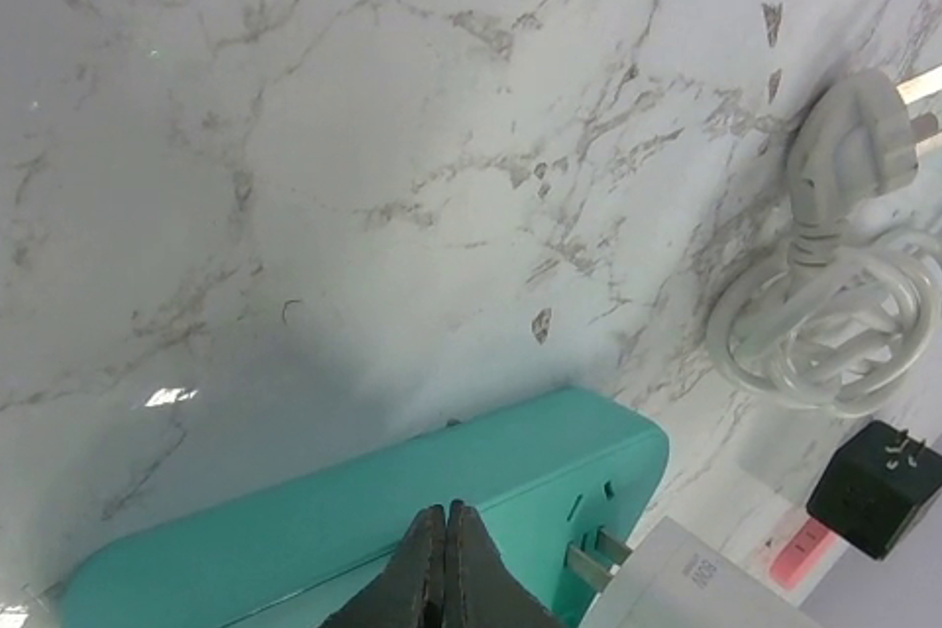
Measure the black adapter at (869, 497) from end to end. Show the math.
Real size ≈ 7.7 cm
Opposite edges: (842, 535), (911, 440)
Size in the image = √((911 - 842)² + (535 - 440)²) = 117 px
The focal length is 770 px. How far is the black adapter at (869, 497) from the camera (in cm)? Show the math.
Distance from the camera = focal length × real size / size in the image = 770 × 7.7 / 117 = 50.7 cm
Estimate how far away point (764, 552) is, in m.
0.53
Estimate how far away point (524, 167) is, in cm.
15.7
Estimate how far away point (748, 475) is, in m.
0.40
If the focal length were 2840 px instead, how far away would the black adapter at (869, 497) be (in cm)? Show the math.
Distance from the camera = focal length × real size / size in the image = 2840 × 7.7 / 117 = 186.9 cm
